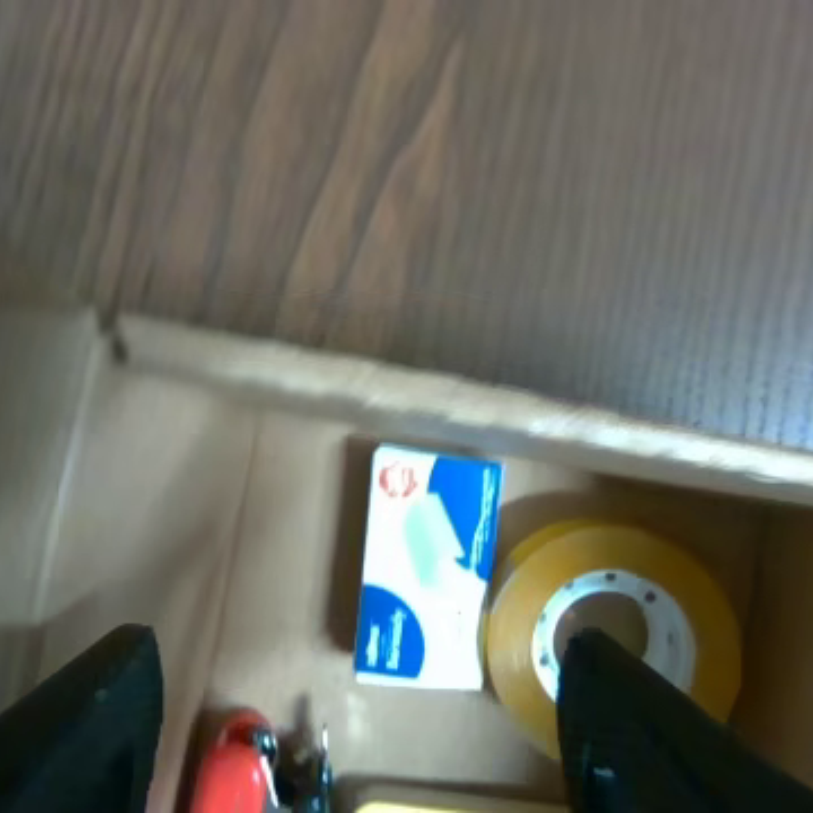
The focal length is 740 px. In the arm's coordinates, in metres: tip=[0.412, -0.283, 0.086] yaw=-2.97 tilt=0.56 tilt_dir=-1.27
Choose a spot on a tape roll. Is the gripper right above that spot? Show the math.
Tape roll: at (586, 561)
Going straight down, the gripper lands at: (373, 587)
Gap right in the picture ≈ 0.048 m
Gap up in the picture ≈ 0.006 m
Picture right, in the arm's axes = (cos(yaw), sin(yaw)) = (cos(-2.97), sin(-2.97)) = (-0.985, -0.171)
Picture up, in the arm's axes = (-sin(yaw), cos(yaw)) = (0.171, -0.985)
Move = gap right × picture right + gap up × picture up = 0.048 × (-0.985, -0.171) + 0.006 × (0.171, -0.985) = (-0.046, -0.014) m
New position = tip + move = (0.412, -0.283) + (-0.046, -0.014) = (0.366, -0.297) m
Distance to move = √((-0.046)² + (-0.014)²) = 0.048 m
Lined up (within 0.02 m)? 0.048 ≥ 0.02, so no
